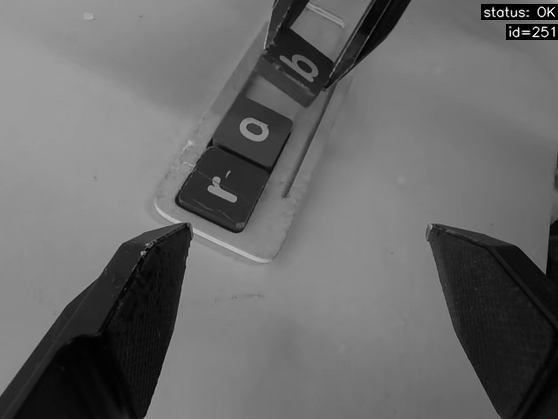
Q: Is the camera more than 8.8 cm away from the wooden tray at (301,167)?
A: yep
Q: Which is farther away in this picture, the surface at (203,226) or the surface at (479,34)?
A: The surface at (479,34), by depth.
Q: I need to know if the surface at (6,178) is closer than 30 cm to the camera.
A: yep
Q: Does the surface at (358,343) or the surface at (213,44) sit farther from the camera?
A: The surface at (213,44) is more distant.
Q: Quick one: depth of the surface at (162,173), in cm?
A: Approximately 15.5 cm.
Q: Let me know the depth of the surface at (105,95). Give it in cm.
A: I'd estimate 16.3 cm.
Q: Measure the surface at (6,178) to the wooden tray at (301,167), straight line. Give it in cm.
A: approx 12.9 cm
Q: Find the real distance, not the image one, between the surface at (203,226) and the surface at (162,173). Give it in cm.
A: My estimate is 3.1 cm.
